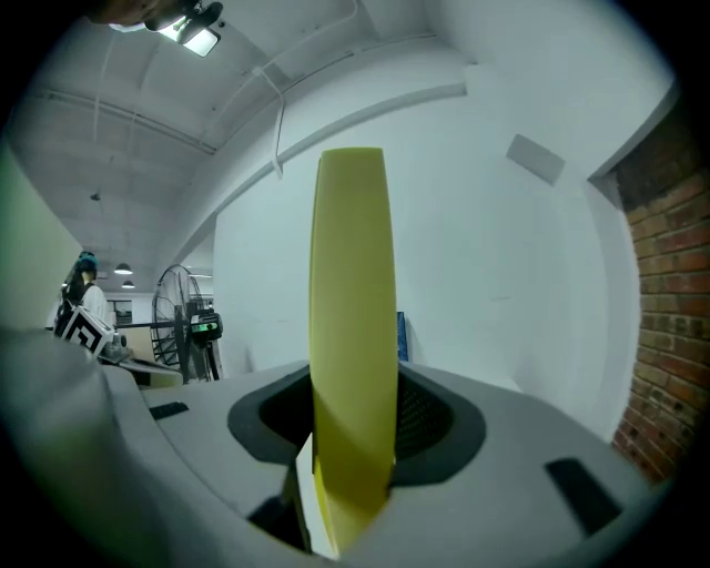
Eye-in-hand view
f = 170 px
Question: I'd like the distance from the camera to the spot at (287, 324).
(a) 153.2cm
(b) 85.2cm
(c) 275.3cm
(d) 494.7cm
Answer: (b)

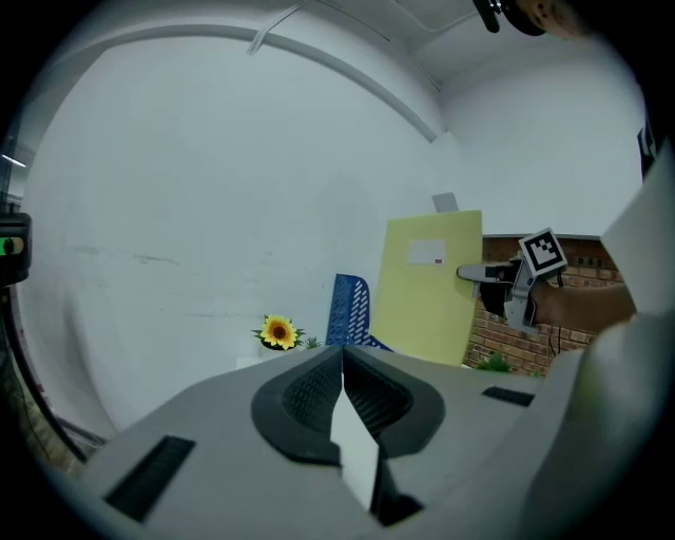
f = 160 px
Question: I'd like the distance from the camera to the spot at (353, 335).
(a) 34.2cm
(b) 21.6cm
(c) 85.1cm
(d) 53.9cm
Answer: (d)

